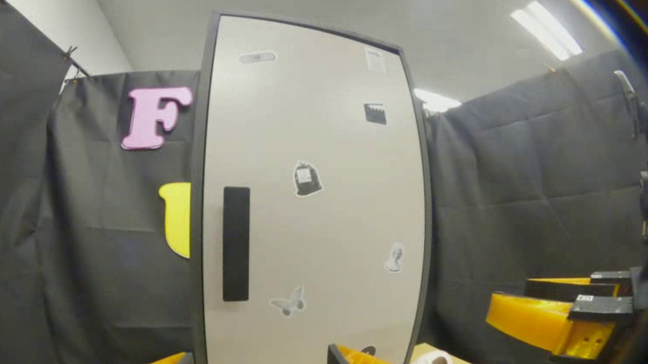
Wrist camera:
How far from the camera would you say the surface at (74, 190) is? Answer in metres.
0.806 metres
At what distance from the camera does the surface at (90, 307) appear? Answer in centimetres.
69.9 centimetres
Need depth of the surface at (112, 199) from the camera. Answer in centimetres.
87.6 centimetres
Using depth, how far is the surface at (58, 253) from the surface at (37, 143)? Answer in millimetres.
606 millimetres
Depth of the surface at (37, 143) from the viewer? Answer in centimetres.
73.6 centimetres
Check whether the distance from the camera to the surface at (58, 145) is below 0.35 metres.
no
